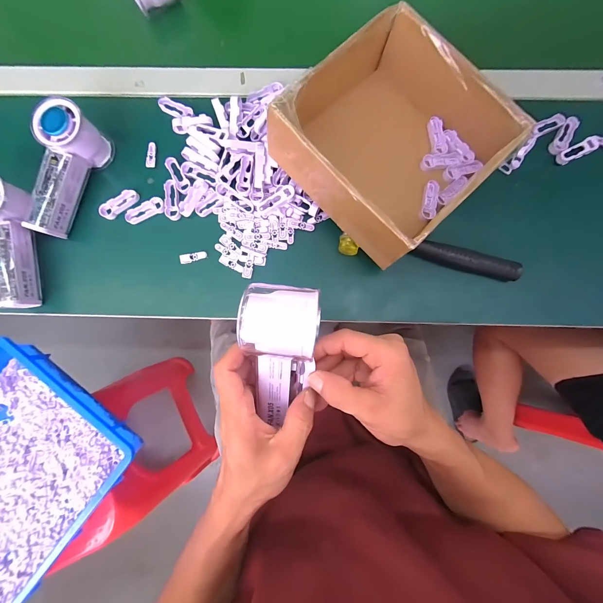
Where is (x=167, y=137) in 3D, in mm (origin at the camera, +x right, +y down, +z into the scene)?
(-180, -219, 371)

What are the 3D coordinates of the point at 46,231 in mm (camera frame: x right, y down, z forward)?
(-302, -83, 329)

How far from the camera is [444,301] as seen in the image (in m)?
0.356

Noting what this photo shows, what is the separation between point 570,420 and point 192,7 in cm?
158.3

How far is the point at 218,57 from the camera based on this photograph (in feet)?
3.203

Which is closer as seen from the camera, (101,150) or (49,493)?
(101,150)

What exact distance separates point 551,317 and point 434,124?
0.661 metres

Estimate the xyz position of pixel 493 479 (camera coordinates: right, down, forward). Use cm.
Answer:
(18.8, 17.4, 27.2)

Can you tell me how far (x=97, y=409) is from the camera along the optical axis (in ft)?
1.803

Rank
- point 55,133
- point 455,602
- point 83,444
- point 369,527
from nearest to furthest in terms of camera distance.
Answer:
point 455,602, point 369,527, point 55,133, point 83,444

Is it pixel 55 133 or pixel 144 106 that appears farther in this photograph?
pixel 144 106

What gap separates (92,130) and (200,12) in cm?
88.8

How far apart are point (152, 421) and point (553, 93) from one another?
1459mm

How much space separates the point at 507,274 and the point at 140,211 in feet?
1.520

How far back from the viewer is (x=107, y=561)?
100.8 centimetres

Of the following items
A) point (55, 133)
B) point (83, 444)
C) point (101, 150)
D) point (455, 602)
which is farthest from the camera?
point (83, 444)

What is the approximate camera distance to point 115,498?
1.887ft

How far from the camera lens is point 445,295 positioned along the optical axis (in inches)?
13.86

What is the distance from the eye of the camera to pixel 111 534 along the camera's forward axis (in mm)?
552

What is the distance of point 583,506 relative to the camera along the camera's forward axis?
1.329 m

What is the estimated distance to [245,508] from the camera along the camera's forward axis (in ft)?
0.768

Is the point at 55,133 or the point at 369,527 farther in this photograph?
the point at 55,133

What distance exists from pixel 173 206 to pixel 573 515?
2162 mm
